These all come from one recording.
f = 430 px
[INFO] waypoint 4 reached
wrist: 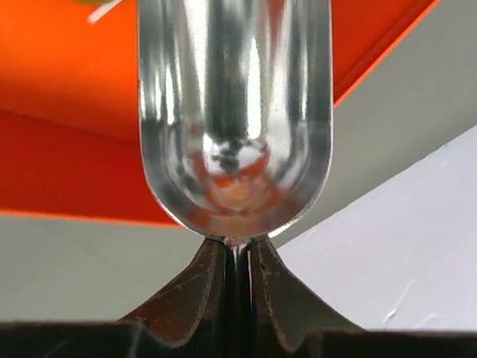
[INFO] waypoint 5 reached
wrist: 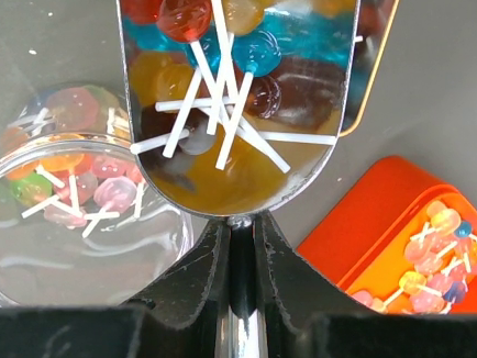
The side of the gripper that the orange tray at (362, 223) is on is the right.
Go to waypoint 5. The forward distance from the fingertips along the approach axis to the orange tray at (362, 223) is 3 inches.
